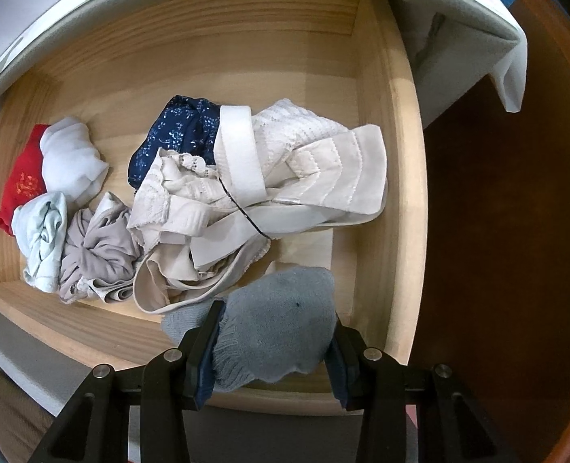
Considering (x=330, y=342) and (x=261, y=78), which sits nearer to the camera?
(x=330, y=342)

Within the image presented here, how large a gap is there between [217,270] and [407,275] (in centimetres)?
9.3

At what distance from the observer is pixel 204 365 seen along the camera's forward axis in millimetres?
69

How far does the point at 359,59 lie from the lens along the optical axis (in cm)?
15.6

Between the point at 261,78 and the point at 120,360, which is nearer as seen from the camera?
the point at 120,360

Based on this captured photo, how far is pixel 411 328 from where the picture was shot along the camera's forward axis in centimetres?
10.0

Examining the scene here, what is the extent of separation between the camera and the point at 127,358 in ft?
0.36

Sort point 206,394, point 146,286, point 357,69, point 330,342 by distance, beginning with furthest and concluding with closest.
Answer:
point 357,69 > point 146,286 > point 330,342 > point 206,394

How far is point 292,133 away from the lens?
107 millimetres

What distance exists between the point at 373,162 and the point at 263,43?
0.541 feet

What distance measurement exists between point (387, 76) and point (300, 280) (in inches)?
4.40

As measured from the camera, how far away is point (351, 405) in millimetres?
60

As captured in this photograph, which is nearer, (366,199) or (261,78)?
(366,199)

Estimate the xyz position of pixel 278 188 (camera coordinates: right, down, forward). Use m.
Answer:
(-0.003, -0.019, 0.109)

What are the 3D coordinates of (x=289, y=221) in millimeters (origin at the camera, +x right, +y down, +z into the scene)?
(2, -4, 107)

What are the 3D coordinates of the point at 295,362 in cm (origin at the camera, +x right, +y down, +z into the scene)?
(0.4, 4.8, 8.2)

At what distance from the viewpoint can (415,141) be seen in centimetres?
10.2

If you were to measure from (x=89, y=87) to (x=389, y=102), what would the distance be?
0.976 feet

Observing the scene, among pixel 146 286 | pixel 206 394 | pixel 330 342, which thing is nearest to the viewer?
pixel 206 394

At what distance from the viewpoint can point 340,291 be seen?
0.545 feet

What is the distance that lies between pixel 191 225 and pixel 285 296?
0.165 ft

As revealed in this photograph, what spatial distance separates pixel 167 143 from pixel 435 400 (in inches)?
7.49

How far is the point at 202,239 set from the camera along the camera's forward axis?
0.360 feet
